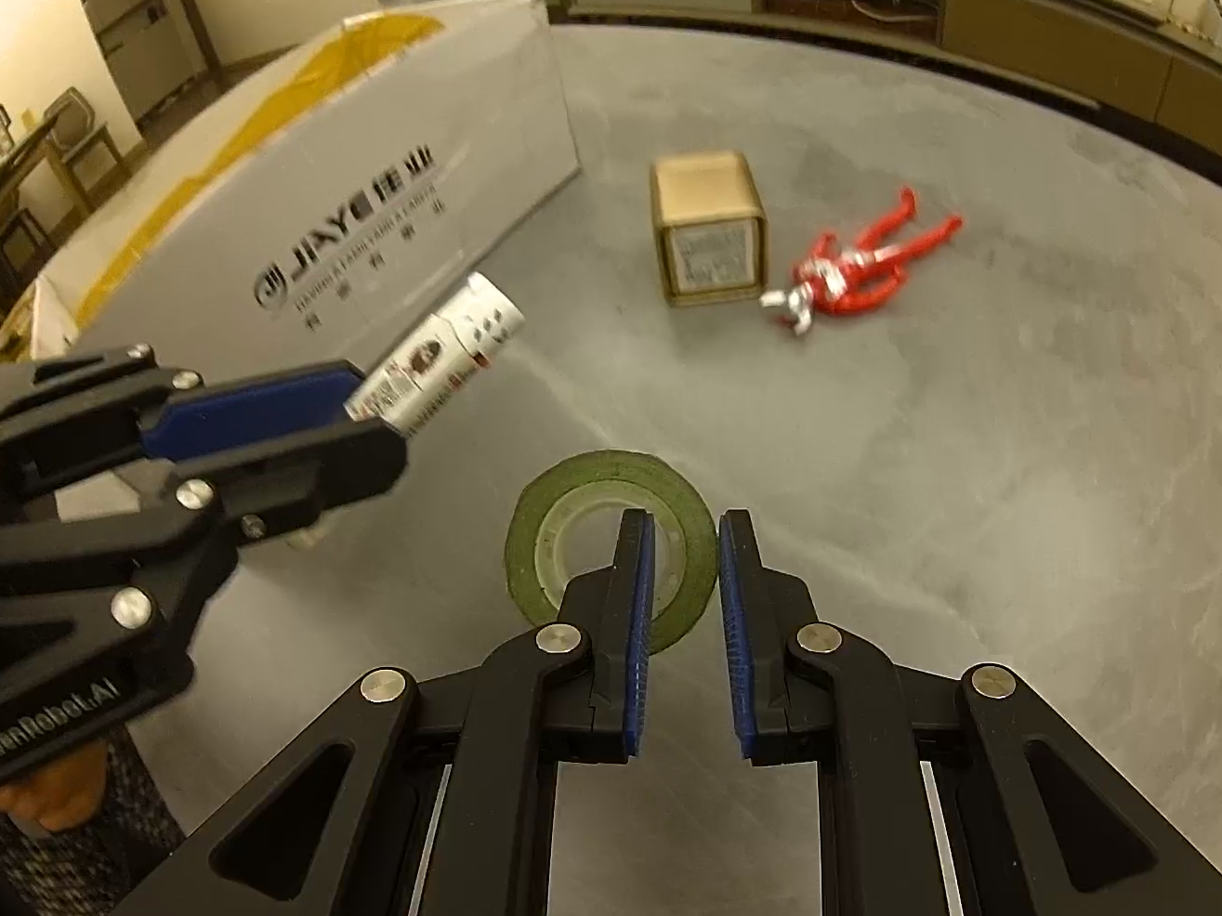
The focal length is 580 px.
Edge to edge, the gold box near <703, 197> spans 45 mm.
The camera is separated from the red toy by 238 mm.
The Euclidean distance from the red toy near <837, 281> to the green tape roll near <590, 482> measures 156 mm.
